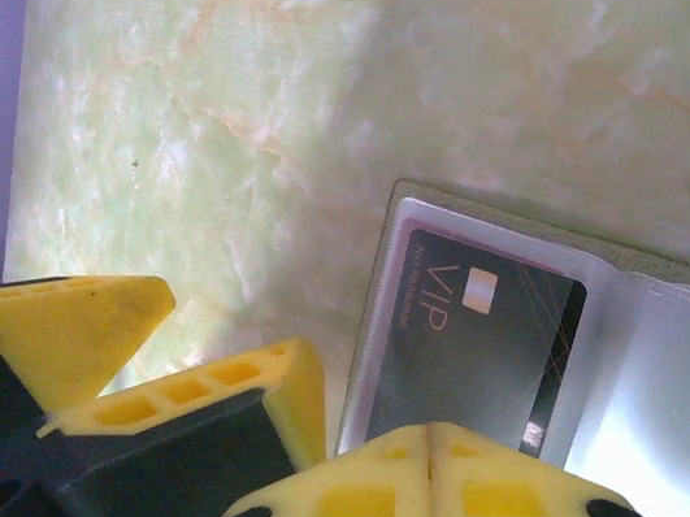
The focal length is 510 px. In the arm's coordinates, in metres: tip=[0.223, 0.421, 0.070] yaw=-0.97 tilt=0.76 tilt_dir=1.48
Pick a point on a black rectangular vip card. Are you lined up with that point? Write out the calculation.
Black rectangular vip card: at (484, 325)
Going straight down, the gripper lands at: (529, 396)
Offset right in the image ≈ -0.012 m
Offset up in the image ≈ 0.018 m
Image right, in the arm's axes = (cos(yaw), sin(yaw)) = (cos(-0.97), sin(-0.97)) = (0.565, -0.825)
Image up, in the arm's axes = (-sin(yaw), cos(yaw)) = (0.825, 0.565)
Move = offset right × image right + offset up × image up = -0.012 × (0.565, -0.825) + 0.018 × (0.825, 0.565) = (0.008, 0.020) m
Goal = tip + move = (0.223, 0.421) + (0.008, 0.020) = (0.231, 0.441) m
Length of the move = √(0.008² + 0.020²) = 0.022 m
Lined up (within 0.02 m)? 0.022 ≥ 0.02, so no
